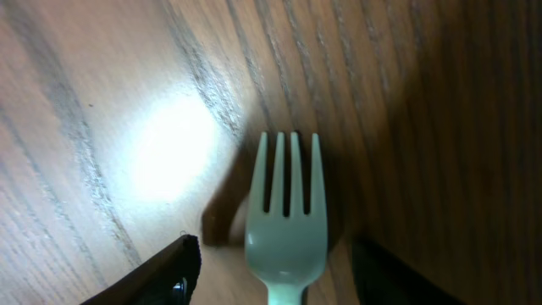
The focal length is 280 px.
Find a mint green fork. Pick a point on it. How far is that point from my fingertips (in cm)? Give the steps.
Where the fingertips would meet: at (270, 250), depth ≈ 9.5 cm
Mint green fork: at (284, 240), depth ≈ 8.3 cm
Forward = object depth − fingertip depth = 8.3 − 9.5 = -1.2 cm
Right of the fingertips ≈ 0.5 cm
Down from the fingertips ≈ -0.7 cm
Straight-line distance = √(forward² + right² + down²) = √((-1.2)² + 0.5² + (-0.7)²) = 1.5 cm
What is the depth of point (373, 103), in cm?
7.9
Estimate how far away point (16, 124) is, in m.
0.092
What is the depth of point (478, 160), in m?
0.081
